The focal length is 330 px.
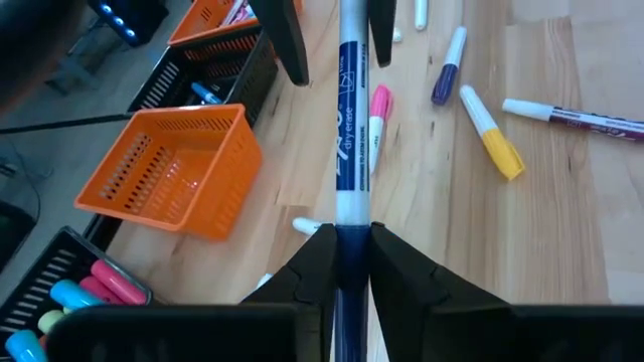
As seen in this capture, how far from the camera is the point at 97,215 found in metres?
0.334

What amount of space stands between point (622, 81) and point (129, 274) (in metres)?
0.352

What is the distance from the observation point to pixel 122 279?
27.0cm

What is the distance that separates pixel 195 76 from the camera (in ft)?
1.376

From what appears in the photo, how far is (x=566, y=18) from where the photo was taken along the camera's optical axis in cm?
25.0

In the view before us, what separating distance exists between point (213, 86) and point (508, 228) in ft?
1.173

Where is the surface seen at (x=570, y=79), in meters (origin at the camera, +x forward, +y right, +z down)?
(0.223, 0.170, -0.072)

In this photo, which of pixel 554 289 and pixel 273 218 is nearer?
pixel 554 289

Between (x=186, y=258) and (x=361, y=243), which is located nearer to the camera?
(x=361, y=243)

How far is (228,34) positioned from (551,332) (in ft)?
1.273

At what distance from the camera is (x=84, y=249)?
0.941 feet

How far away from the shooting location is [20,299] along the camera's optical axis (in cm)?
26.9

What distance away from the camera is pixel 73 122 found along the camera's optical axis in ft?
9.076

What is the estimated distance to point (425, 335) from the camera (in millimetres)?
63

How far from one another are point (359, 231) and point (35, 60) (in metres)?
4.130

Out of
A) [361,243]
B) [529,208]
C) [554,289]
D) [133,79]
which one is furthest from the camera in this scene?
[133,79]

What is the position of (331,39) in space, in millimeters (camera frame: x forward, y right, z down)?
(361, 8, -161)
